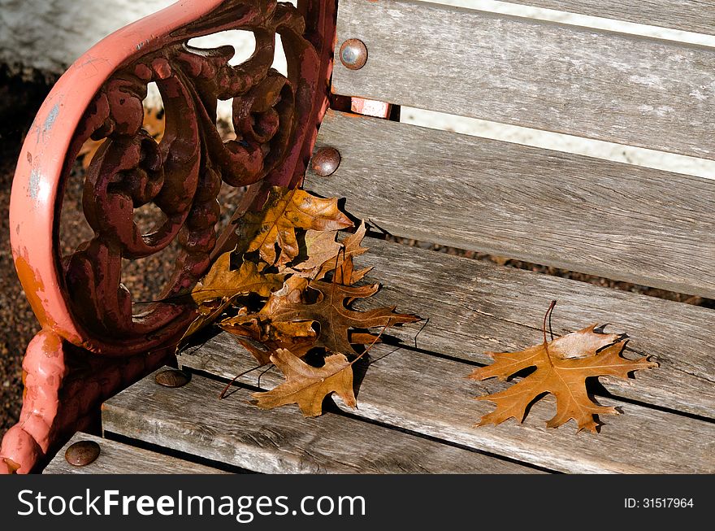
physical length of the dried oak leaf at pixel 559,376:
13.6cm
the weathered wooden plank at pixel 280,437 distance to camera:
92.0cm
